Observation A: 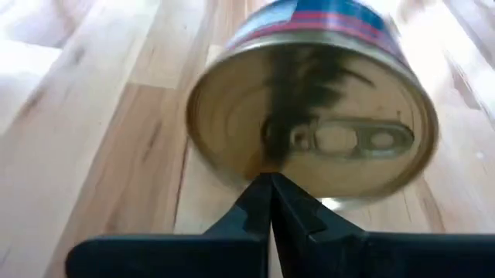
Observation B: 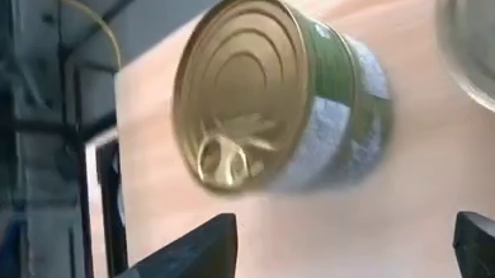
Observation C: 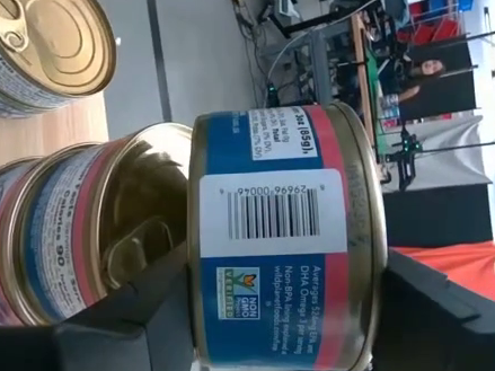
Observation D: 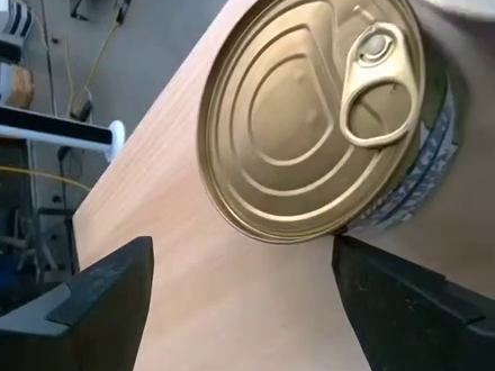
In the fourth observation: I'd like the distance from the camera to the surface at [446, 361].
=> 6.5cm
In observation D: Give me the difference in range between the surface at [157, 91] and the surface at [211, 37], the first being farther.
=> 193.7cm
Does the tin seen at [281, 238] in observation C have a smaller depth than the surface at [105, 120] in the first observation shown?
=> Yes
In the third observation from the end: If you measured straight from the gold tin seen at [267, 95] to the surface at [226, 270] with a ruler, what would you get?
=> 8.2cm
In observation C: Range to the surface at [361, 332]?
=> 8.5cm
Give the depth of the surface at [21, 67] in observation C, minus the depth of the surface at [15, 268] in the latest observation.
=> -234.6cm
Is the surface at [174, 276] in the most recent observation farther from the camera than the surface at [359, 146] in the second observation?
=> Yes
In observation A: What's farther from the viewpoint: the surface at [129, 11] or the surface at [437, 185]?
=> The surface at [129, 11]
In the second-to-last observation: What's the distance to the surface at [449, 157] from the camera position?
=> 386.3cm
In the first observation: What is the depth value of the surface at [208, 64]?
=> 16.9cm
